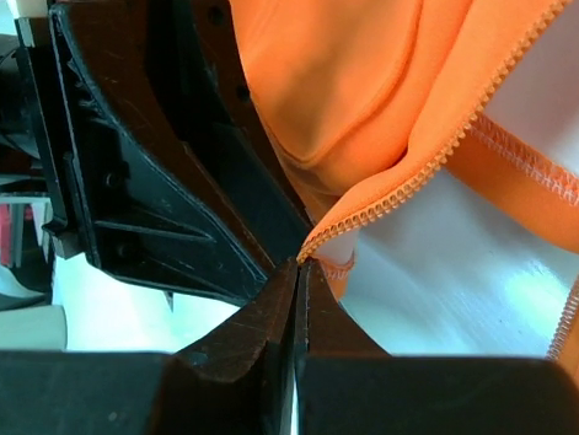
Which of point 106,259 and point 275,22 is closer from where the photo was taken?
point 106,259

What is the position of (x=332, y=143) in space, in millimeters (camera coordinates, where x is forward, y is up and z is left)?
(203, 31, -18)

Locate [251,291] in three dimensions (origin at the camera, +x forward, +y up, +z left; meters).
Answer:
(0.166, -0.025, 0.013)

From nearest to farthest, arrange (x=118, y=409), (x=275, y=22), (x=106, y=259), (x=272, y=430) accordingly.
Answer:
(x=118, y=409) < (x=272, y=430) < (x=106, y=259) < (x=275, y=22)

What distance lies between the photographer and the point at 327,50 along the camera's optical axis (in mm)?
224

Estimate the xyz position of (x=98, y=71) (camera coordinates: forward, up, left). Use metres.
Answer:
(0.155, 0.046, 0.060)

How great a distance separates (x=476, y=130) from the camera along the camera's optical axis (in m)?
0.164

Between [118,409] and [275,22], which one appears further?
[275,22]

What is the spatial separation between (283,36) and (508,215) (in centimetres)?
15.0

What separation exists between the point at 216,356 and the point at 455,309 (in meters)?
0.136

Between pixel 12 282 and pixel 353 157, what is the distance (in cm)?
140.2

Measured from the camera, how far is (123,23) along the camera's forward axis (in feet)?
0.537

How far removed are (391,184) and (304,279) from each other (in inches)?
1.68

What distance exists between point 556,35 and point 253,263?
0.398 ft

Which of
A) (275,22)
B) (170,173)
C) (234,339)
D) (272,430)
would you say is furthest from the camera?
(275,22)

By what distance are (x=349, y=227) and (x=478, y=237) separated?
61 millimetres

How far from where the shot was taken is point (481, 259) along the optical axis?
0.176 m

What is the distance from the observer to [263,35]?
0.872 ft

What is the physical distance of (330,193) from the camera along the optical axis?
0.214 meters

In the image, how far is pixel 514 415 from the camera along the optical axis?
1.20 inches

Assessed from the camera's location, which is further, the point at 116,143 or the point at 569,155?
the point at 116,143

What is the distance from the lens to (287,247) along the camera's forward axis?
0.182 metres

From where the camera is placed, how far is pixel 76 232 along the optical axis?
0.193m
